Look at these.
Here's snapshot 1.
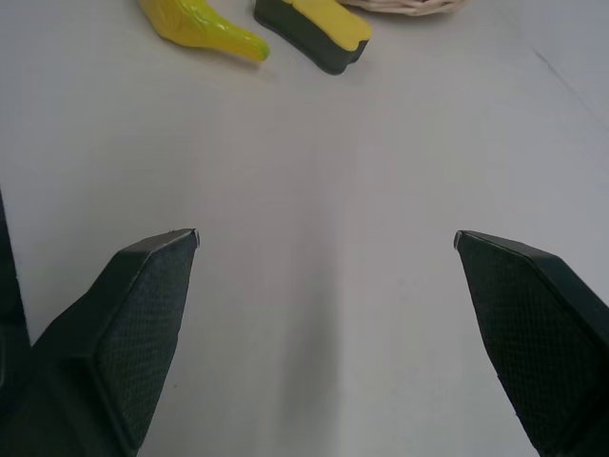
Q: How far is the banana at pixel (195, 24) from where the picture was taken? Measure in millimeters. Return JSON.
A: {"result_mm": 193}
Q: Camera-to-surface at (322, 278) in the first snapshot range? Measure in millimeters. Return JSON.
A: {"result_mm": 174}
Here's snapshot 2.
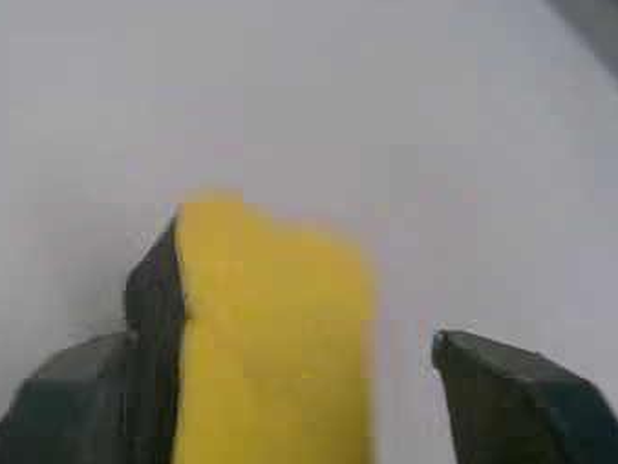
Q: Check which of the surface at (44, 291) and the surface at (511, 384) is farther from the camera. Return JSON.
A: {"result": "surface at (44, 291)"}
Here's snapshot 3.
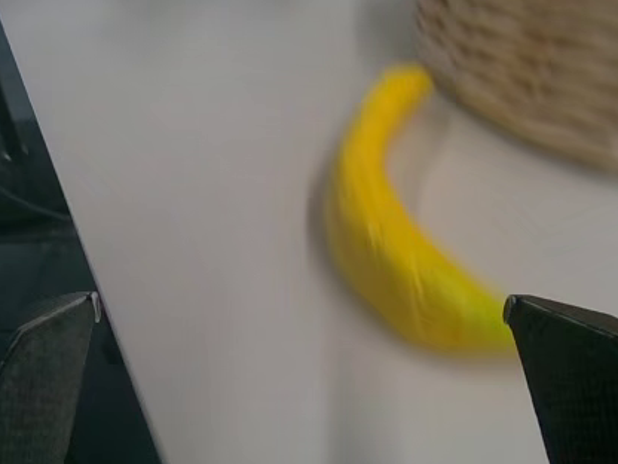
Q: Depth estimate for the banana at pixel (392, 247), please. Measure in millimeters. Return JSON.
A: {"result_mm": 185}
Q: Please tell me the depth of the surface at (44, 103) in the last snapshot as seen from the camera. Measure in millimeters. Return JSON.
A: {"result_mm": 293}
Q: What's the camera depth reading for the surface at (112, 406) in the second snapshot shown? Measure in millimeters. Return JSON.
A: {"result_mm": 80}
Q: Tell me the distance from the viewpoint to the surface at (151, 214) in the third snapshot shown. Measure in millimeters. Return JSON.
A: {"result_mm": 242}
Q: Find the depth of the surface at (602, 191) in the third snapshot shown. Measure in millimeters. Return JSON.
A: {"result_mm": 260}
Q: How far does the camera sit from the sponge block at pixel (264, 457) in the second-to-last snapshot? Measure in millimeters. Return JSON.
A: {"result_mm": 88}
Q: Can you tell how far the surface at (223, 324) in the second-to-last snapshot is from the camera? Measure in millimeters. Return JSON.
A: {"result_mm": 96}
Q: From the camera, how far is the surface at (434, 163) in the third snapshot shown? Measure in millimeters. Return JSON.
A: {"result_mm": 269}
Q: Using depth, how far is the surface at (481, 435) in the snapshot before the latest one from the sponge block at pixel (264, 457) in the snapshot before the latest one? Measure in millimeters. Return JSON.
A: {"result_mm": 28}
